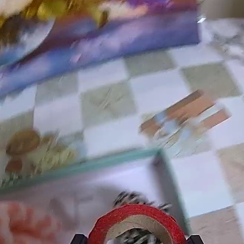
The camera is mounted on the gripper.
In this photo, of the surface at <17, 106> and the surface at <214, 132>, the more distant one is the surface at <17, 106>.
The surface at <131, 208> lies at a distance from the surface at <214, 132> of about 16cm.
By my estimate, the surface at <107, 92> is 29cm from the camera.
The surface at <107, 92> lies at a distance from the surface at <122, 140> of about 7cm.
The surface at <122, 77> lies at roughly 30cm from the camera.
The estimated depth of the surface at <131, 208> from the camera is 11cm.
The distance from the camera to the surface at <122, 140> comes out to 25cm.
